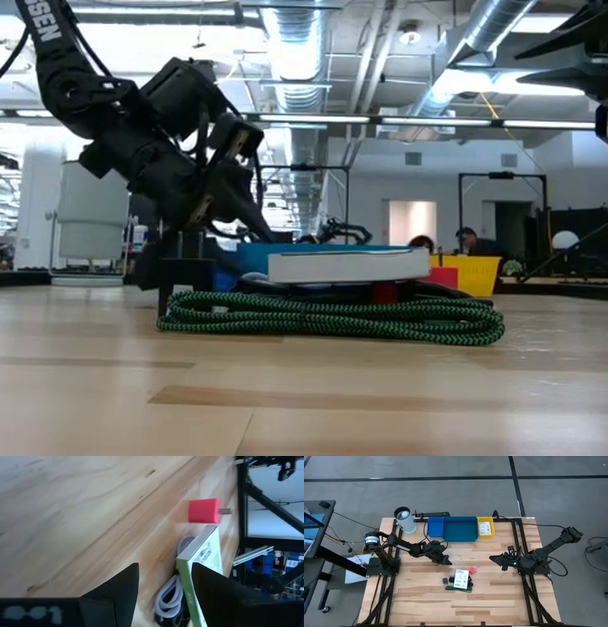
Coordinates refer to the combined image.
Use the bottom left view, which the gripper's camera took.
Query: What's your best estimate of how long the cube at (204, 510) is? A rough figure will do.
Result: 6 cm, roughly.
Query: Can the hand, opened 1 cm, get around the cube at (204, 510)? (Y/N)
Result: N
